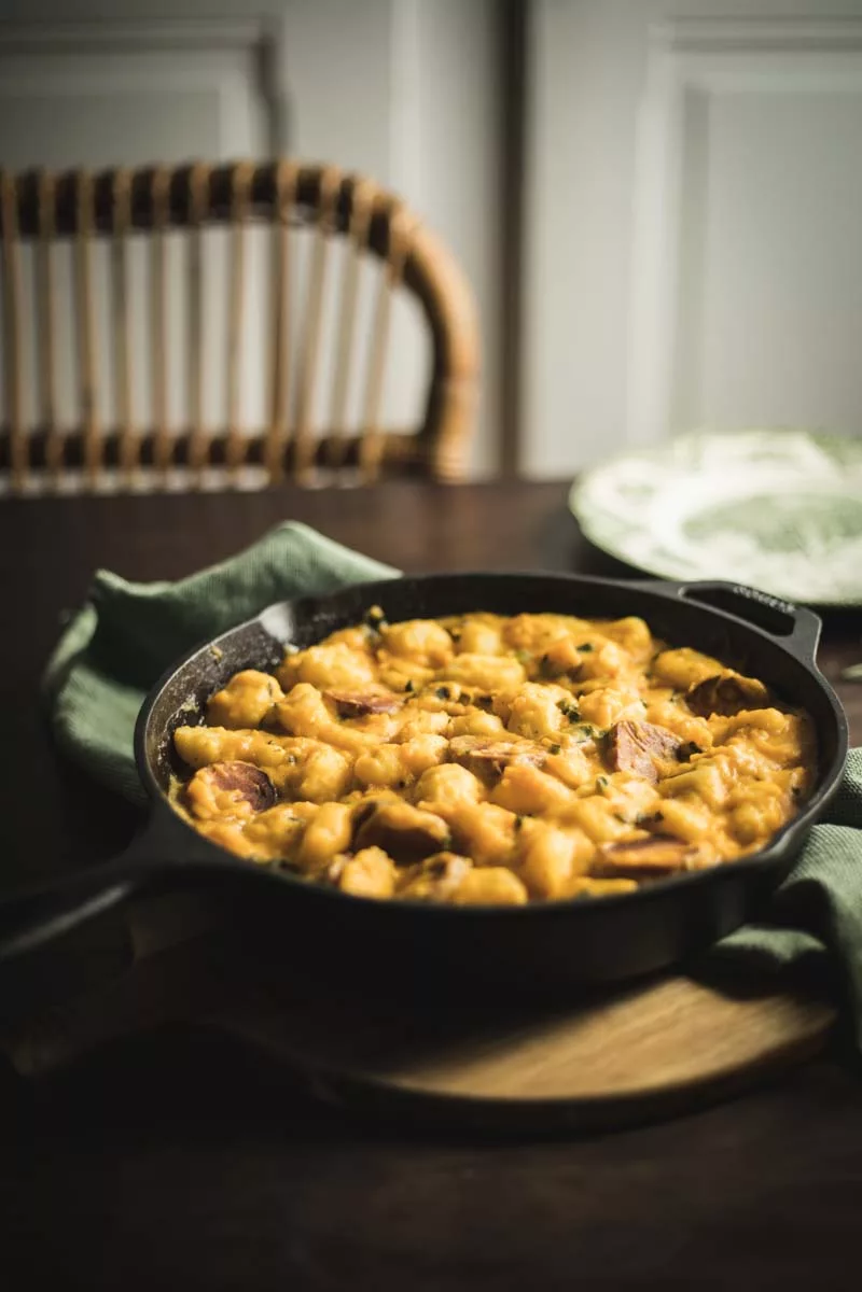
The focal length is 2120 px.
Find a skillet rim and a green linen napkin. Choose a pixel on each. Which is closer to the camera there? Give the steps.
Skillet rim: at (537, 906), depth ≈ 68.5 cm
Green linen napkin: at (169, 631), depth ≈ 100.1 cm
Depths: 68.5 < 100.1
Closer: skillet rim
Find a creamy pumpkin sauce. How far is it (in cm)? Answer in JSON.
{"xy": [494, 762], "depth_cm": 81.7}
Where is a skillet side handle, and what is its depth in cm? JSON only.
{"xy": [751, 609], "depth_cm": 95.0}
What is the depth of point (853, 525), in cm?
116.2
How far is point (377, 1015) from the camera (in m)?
0.736
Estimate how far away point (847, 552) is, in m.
1.124
